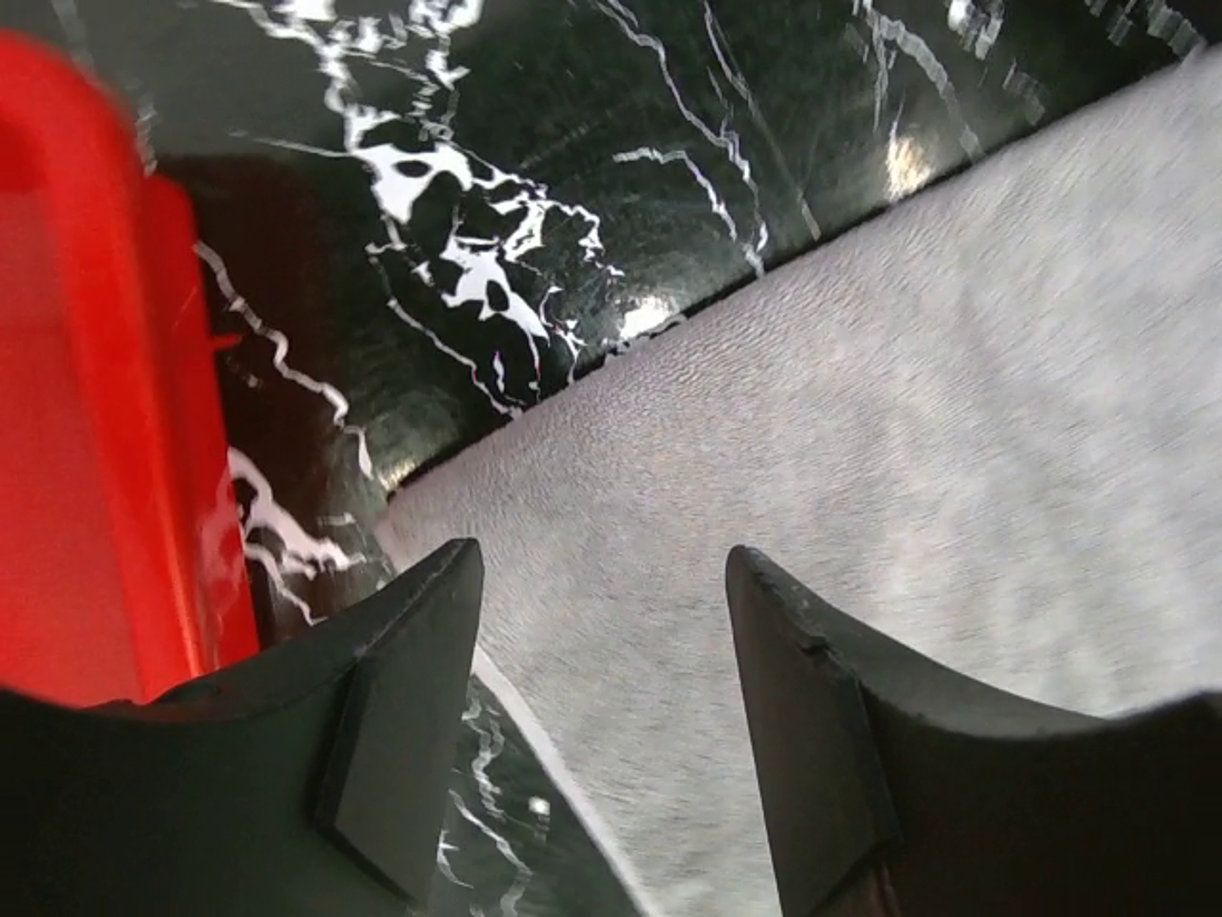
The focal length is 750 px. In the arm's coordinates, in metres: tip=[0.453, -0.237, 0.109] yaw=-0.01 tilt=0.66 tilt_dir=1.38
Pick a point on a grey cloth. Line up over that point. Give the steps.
Grey cloth: at (957, 415)
Spot straight below the gripper: (568, 463)
Offset right in the picture: about 0.129 m
Offset up in the picture: about 0.016 m
Picture right, in the arm's axes = (cos(yaw), sin(yaw)) = (cos(-0.01), sin(-0.01)) = (1.000, -0.010)
Picture up, in the arm's axes = (-sin(yaw), cos(yaw)) = (0.010, 1.000)
Move = offset right * picture right + offset up * picture up = 0.129 * (1.000, -0.010) + 0.016 * (0.010, 1.000) = (0.129, 0.015) m
Target = tip + move = (0.453, -0.237) + (0.129, 0.015) = (0.582, -0.222) m
Distance to move = sqrt(0.129^2 + 0.015^2) = 0.130 m
Lined up to begin with (within 0.02 m)? 0.130 >= 0.02, so no
